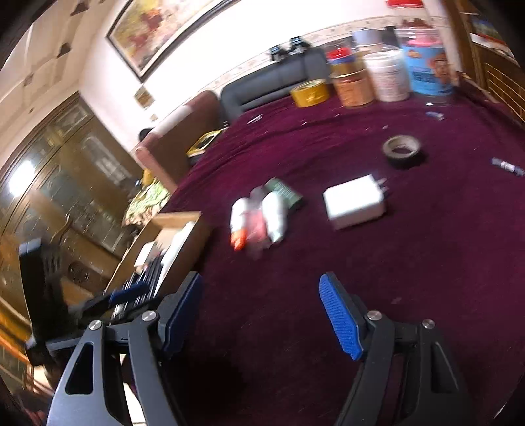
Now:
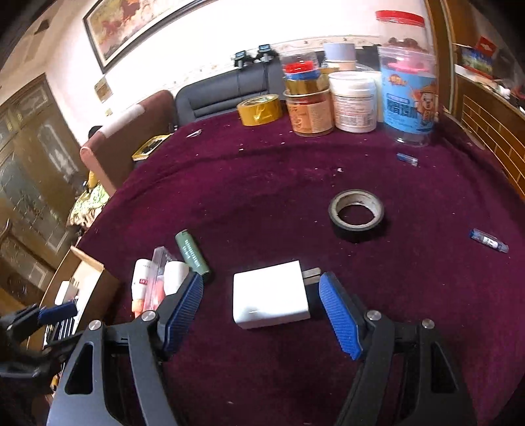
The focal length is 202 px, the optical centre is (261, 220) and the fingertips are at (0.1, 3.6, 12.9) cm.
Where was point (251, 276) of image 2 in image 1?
[337, 188]
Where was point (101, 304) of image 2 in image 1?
[195, 247]
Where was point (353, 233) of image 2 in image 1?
[401, 161]
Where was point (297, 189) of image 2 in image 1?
[356, 141]
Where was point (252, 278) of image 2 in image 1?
[339, 188]
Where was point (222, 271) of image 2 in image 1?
[311, 197]
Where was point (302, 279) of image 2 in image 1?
[375, 185]
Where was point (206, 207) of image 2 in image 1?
[287, 162]
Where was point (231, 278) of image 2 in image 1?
[321, 196]
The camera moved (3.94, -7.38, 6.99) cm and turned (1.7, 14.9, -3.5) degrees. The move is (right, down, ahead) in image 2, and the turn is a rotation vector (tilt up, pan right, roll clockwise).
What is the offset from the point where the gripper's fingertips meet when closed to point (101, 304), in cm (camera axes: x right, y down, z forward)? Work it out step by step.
Match in image 1: (195, 247)
Lens distortion: too large to triangulate
Depth ~ 19.0 cm
Right of the camera ~ -21.4 cm
Down from the camera ~ 11.3 cm
Offset = (right, down, depth) - fingertips = (-21.4, 11.3, 19.0) - (0.1, 3.6, 12.9) = (-21.5, 7.7, 6.1) cm
Between the fingers? no
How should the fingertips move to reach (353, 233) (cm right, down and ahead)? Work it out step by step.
Match in image 1: (401, 161)
Lens distortion: too large to triangulate
Depth ~ 17.5 cm
Right of the camera ~ 8.6 cm
Down from the camera ~ 1.2 cm
Offset = (right, down, depth) - fingertips = (8.6, 1.2, 17.5) - (0.1, 3.6, 12.9) = (8.5, -2.4, 4.6) cm
Between the fingers? no
